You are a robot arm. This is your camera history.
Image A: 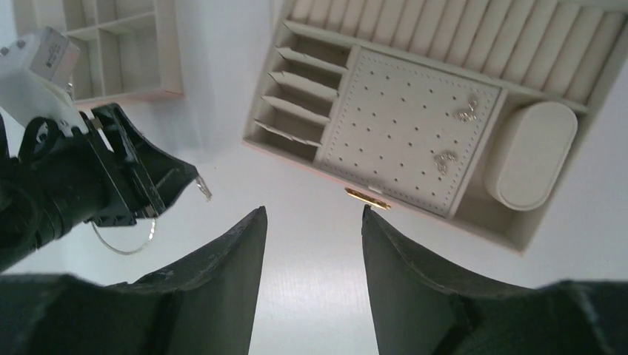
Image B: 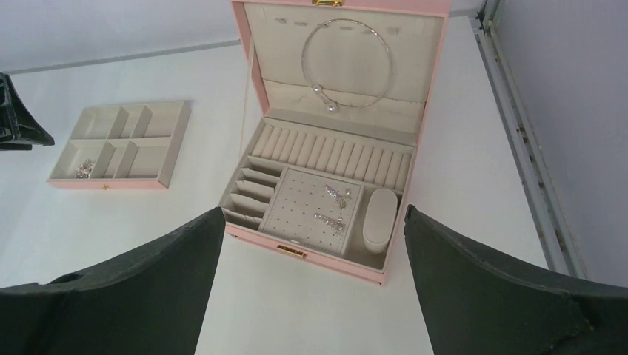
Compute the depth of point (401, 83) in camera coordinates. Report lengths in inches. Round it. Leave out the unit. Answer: 15
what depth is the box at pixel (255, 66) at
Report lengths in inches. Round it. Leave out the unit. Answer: 17
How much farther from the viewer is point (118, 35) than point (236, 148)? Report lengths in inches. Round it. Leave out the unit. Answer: 6
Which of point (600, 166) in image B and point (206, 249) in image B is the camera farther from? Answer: point (600, 166) in image B
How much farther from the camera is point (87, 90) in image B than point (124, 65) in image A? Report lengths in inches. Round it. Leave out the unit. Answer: 12
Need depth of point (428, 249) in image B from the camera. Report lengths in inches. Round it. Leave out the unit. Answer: 5
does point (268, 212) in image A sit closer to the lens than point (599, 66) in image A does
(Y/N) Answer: N
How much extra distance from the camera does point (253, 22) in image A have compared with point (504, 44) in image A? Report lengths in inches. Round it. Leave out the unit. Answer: 5
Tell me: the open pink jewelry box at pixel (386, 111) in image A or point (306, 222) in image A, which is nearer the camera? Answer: open pink jewelry box at pixel (386, 111) in image A
